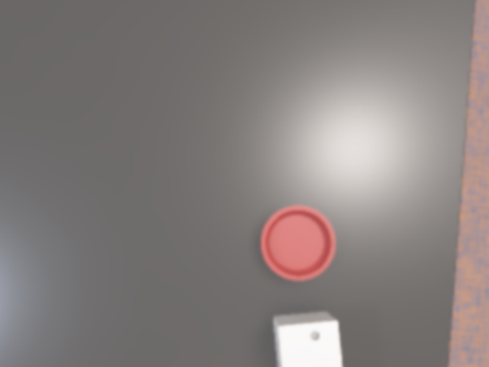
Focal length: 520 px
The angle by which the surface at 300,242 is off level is 0°.
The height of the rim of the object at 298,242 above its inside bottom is 1.5 centimetres.
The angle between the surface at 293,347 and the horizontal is 0°.
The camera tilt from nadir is 5°.
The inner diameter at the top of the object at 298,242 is 7.5 centimetres.
